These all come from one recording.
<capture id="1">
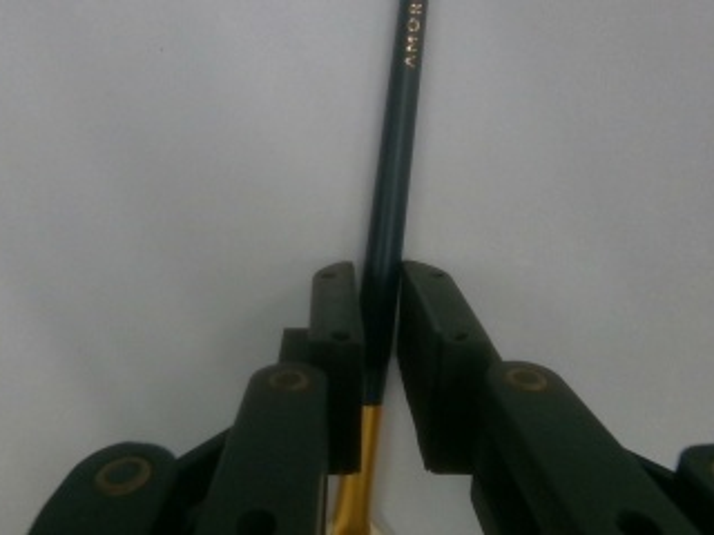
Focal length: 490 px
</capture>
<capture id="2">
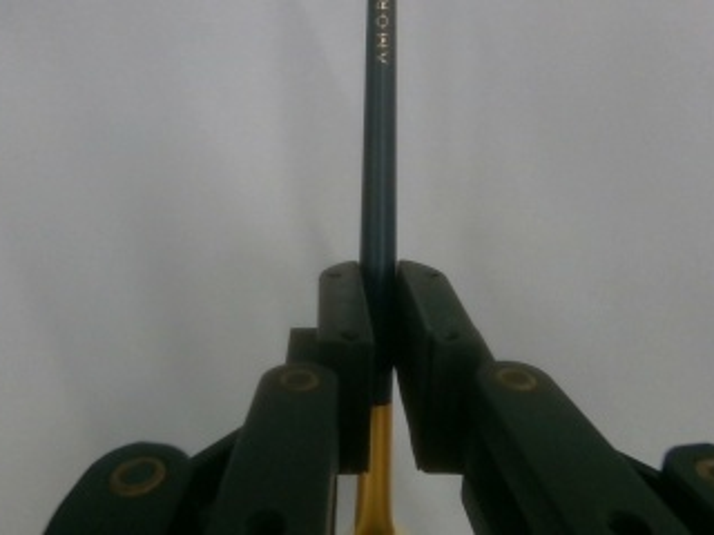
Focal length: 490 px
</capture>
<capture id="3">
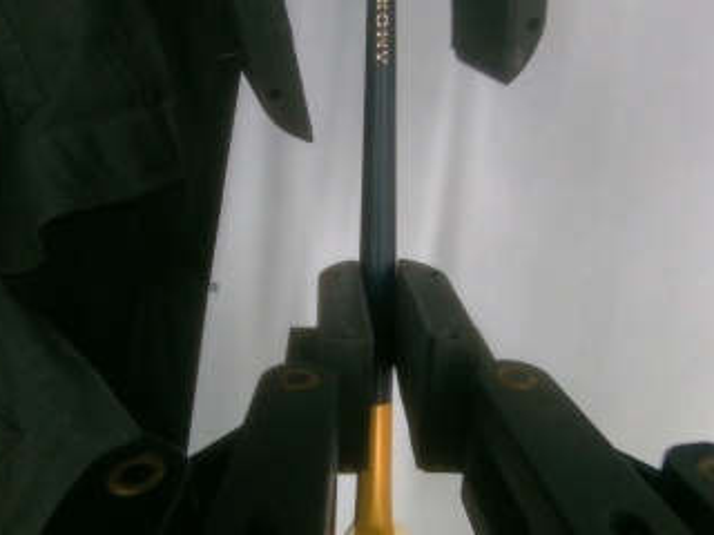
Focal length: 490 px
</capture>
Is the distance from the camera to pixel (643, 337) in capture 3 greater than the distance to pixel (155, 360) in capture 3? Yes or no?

no

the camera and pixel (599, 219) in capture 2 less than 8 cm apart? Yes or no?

no

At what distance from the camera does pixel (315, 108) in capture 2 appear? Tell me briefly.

Estimated at 15.4 cm.

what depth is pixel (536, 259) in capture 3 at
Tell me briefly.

About 17.9 cm.

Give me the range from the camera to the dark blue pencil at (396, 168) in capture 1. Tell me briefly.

Roughly 10.3 cm.

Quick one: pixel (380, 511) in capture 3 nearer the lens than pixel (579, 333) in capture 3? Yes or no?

yes

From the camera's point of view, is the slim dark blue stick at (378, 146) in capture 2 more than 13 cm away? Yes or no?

no

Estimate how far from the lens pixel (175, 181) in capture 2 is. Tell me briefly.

Looks like 15.2 cm.

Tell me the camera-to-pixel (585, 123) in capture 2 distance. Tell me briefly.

15.7 cm.

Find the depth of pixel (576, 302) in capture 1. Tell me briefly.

Roughly 11.0 cm from the viewpoint.

